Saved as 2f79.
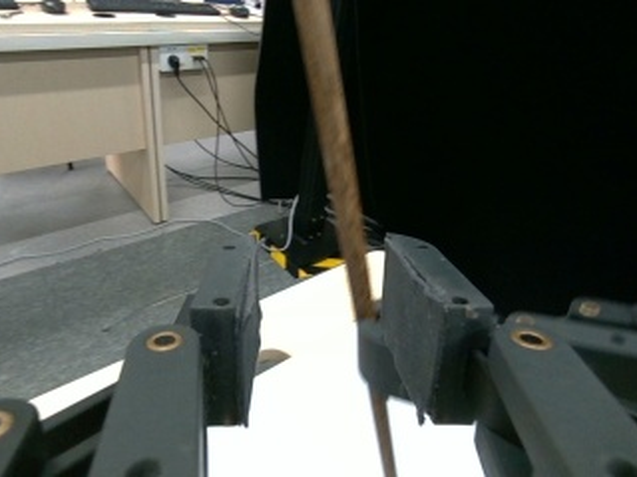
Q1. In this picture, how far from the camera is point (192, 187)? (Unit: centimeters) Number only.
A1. 198

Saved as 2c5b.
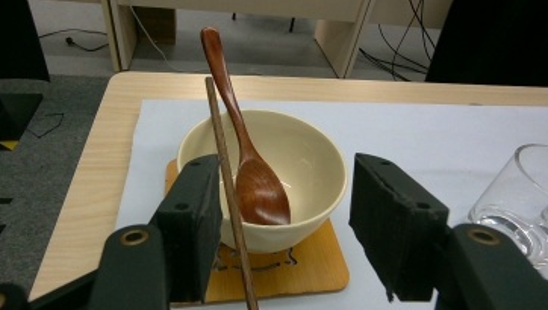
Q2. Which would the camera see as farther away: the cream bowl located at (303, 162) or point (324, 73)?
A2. point (324, 73)

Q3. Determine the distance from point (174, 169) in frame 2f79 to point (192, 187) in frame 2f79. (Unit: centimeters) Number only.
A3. 16

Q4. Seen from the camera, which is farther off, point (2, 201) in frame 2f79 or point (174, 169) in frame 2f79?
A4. point (174, 169) in frame 2f79

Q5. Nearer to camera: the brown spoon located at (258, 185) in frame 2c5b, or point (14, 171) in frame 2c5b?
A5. brown spoon located at (258, 185) in frame 2c5b

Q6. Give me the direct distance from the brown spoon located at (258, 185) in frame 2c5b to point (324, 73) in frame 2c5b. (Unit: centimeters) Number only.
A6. 179

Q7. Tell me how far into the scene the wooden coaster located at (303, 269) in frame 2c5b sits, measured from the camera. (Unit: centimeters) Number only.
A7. 25

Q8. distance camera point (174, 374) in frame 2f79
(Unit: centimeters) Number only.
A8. 6

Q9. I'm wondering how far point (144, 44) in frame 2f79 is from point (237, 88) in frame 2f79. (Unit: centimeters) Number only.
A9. 39

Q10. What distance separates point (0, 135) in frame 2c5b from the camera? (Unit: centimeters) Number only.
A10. 115

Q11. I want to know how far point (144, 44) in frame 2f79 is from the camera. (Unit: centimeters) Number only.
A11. 129

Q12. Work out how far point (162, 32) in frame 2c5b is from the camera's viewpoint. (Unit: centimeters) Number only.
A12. 189

